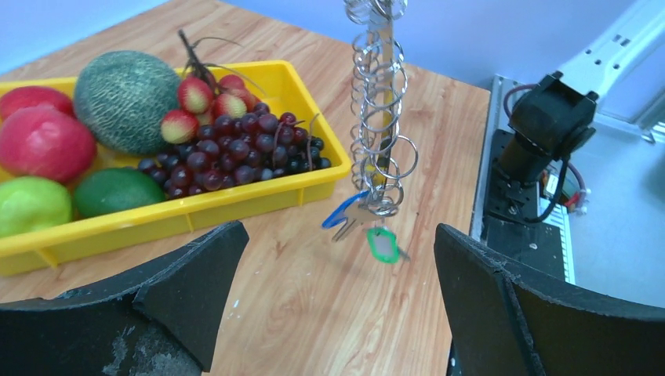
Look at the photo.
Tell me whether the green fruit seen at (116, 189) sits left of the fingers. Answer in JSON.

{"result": true}

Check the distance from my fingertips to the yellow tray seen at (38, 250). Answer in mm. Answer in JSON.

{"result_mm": 298}

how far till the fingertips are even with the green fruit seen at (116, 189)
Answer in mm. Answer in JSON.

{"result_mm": 123}

